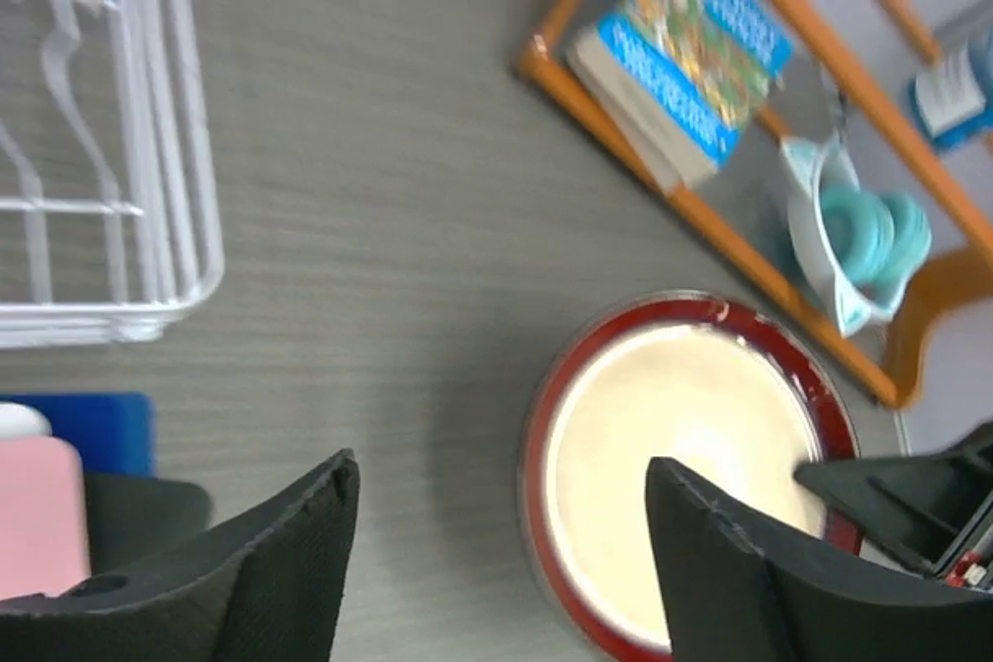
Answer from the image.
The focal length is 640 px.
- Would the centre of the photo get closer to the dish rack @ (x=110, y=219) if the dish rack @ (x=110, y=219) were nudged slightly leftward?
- No.
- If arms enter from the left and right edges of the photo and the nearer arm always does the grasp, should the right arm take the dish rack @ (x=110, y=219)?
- No.
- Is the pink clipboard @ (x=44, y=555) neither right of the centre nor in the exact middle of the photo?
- Yes.
